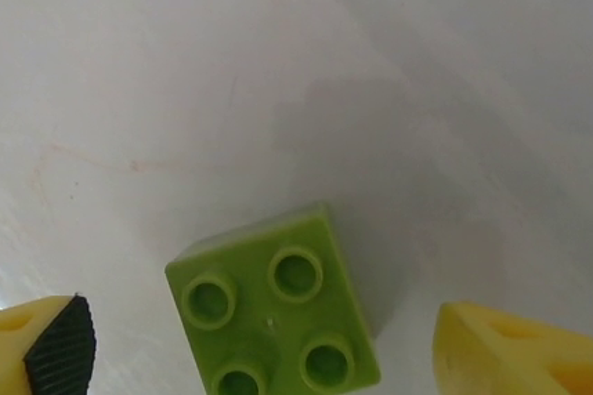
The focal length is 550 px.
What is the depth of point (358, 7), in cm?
11.2
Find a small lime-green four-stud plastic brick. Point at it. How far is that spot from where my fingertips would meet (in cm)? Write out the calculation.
Where the fingertips would meet: at (262, 323), depth ~ 9.4 cm
Small lime-green four-stud plastic brick: at (275, 330), depth ~ 9.7 cm
Ahead = object depth - fingertip depth = 9.7 - 9.4 = 0.3 cm
Right of the fingertips ~ 0.2 cm
Down from the fingertips ~ 0.2 cm
Total distance = sqrt(ahead**2 + right**2 + down**2) = sqrt(0.3**2 + 0.2**2 + 0.2**2) = 0.4 cm
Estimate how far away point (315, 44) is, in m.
0.114
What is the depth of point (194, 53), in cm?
11.8
